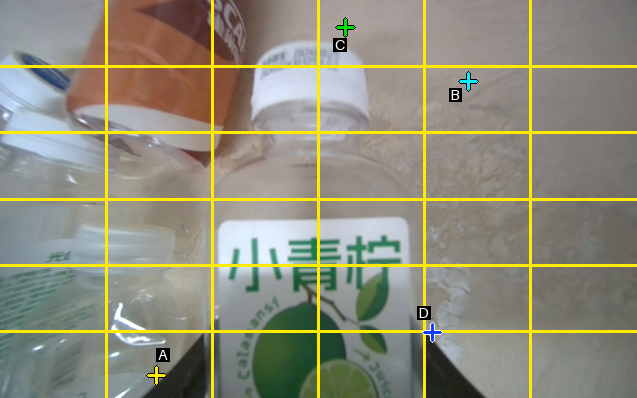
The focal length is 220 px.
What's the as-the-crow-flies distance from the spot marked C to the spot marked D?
The estimated distance from the spot marked D to the spot marked C is 17.9 cm.
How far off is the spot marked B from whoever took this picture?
By my estimate, the spot marked B is 13.3 cm from the camera.
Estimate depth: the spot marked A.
The spot marked A has a depth from the camera of 13.7 cm.
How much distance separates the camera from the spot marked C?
The distance from the camera to the spot marked C is 14.1 cm.
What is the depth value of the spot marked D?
Along the camera's viewing axis, the spot marked D is 12.5 cm out.
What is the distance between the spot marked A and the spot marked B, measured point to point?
A straight line from the spot marked A to the spot marked B would be 25.2 cm long.
